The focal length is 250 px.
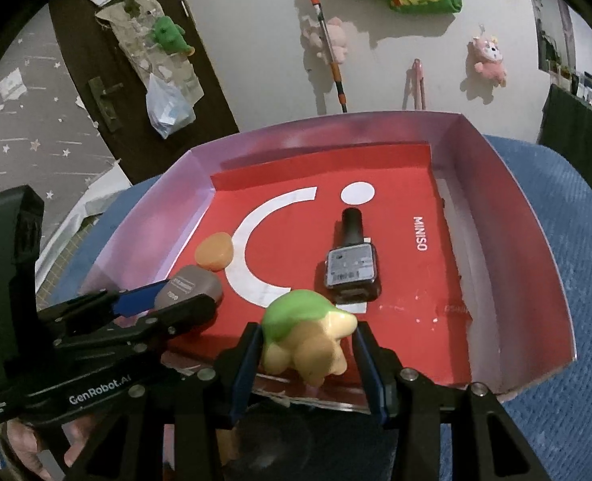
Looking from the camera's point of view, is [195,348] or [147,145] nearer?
[195,348]

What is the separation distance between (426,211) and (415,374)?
154 millimetres

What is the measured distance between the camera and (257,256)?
210 millimetres

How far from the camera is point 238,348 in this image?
8.9 cm

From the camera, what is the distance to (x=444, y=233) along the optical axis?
0.165 metres

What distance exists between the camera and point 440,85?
870 millimetres

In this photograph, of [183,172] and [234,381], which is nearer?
[234,381]

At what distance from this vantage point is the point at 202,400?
2.26 inches

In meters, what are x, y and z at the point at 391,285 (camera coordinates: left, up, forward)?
(-0.063, -0.029, 0.153)

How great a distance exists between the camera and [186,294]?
155 mm

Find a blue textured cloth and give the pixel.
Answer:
[578, 308]

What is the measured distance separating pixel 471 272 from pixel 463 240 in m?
0.031

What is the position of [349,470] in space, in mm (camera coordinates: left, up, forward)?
(-27, -118, 83)

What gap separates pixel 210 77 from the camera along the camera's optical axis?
112.1 cm

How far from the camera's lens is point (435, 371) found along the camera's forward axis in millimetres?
105

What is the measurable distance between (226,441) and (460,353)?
141mm

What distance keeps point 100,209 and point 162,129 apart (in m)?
0.414

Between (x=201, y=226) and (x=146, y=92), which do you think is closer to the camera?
(x=201, y=226)
